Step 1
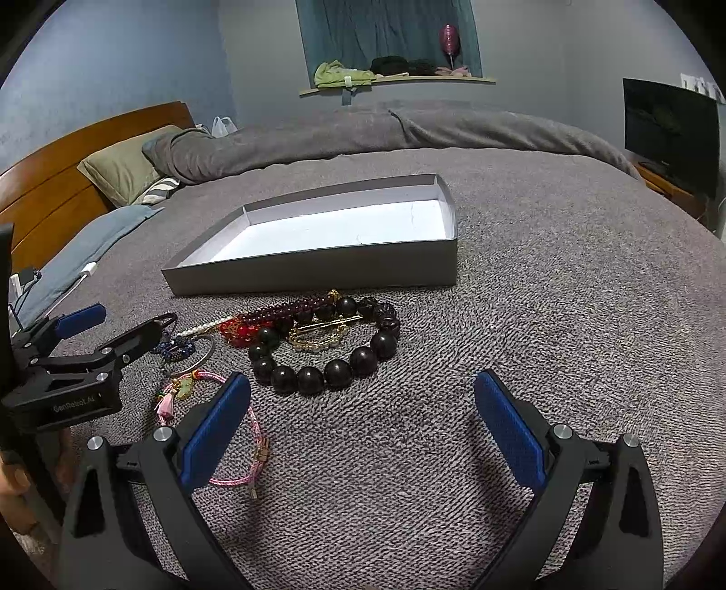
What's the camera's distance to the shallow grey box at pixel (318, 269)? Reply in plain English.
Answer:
The range from the camera to the shallow grey box at pixel (318, 269) is 0.204 m.
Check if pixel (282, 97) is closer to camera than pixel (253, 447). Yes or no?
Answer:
No.
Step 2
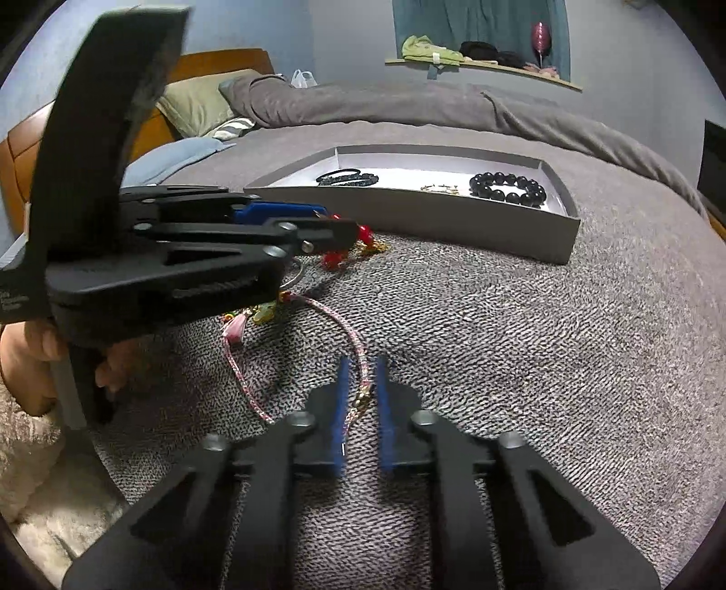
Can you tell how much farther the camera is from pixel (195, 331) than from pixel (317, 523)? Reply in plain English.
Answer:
Pixel (195, 331) is more remote from the camera than pixel (317, 523) by 0.063 m.
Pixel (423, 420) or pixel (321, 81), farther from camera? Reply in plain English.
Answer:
Out of pixel (423, 420) and pixel (321, 81), the one further from the camera is pixel (321, 81).
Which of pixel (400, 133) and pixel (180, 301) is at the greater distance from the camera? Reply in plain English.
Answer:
Between pixel (400, 133) and pixel (180, 301), the more distant from the lens is pixel (400, 133).
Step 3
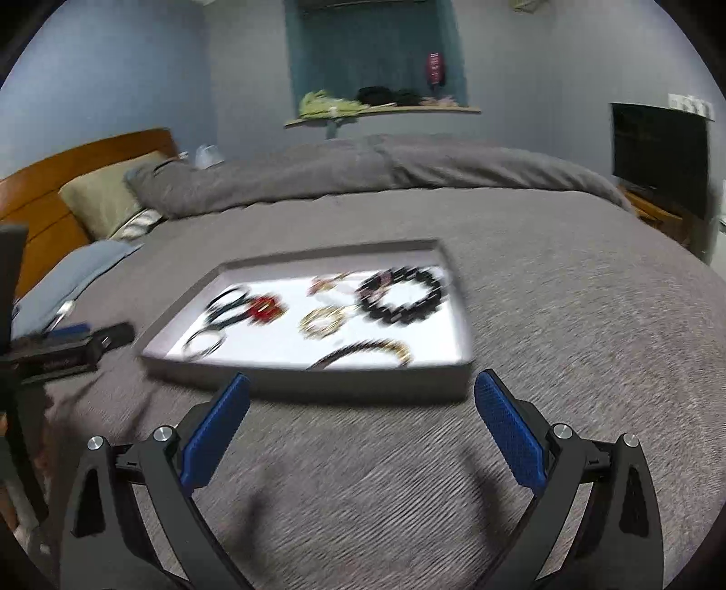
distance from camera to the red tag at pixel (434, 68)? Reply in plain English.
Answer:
The image puts the red tag at pixel (434, 68) at a depth of 1.896 m.
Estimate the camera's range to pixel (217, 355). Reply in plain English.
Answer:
Pixel (217, 355) lies at roughly 0.236 m from the camera.
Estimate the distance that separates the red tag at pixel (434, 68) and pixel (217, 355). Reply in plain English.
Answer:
The direct distance between the red tag at pixel (434, 68) and pixel (217, 355) works out to 2.889 m.
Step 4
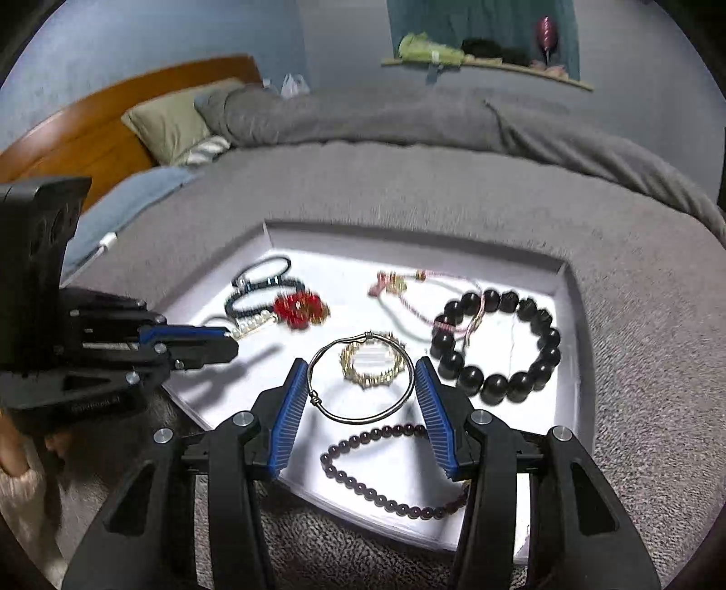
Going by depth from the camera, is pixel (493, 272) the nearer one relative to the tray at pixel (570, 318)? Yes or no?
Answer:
No.
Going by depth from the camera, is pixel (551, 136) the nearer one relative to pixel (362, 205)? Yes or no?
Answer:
No.
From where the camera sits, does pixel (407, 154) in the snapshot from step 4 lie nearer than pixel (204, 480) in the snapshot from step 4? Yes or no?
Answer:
No.
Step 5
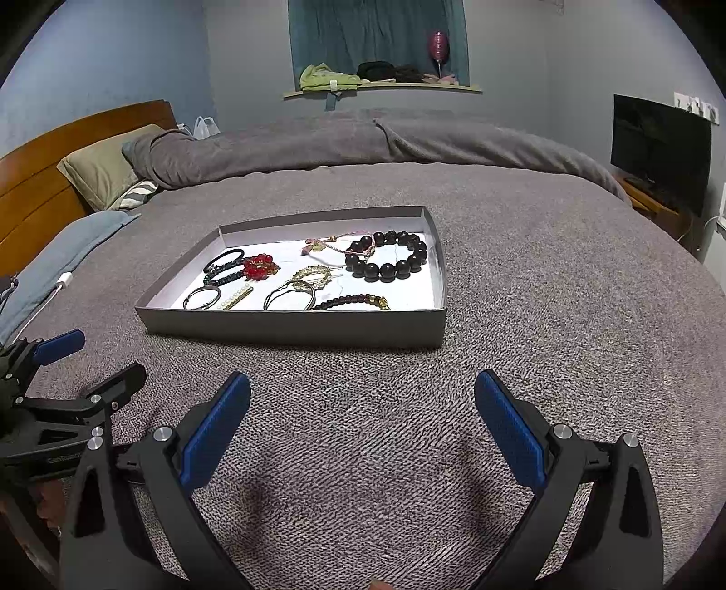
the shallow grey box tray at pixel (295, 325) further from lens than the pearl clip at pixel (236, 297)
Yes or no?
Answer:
No.
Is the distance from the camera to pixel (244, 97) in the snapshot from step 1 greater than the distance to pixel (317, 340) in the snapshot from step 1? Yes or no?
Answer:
Yes.
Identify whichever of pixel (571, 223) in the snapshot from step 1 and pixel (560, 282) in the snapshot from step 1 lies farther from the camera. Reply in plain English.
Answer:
Checking pixel (571, 223) in the snapshot from step 1 against pixel (560, 282) in the snapshot from step 1, the farther from the camera turns out to be pixel (571, 223) in the snapshot from step 1.
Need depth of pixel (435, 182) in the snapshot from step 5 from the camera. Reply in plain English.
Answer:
Pixel (435, 182) in the snapshot from step 5 sits 0.518 m from the camera.
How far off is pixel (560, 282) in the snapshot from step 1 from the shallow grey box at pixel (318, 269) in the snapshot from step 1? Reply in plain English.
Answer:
From the shallow grey box at pixel (318, 269) in the snapshot from step 1 to pixel (560, 282) in the snapshot from step 1 it is 0.183 m.
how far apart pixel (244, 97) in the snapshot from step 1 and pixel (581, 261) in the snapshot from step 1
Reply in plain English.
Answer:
A straight line from pixel (244, 97) in the snapshot from step 1 to pixel (581, 261) in the snapshot from step 1 would be 2.691 m long.
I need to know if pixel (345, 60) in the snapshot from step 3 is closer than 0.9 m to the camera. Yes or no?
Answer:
No.
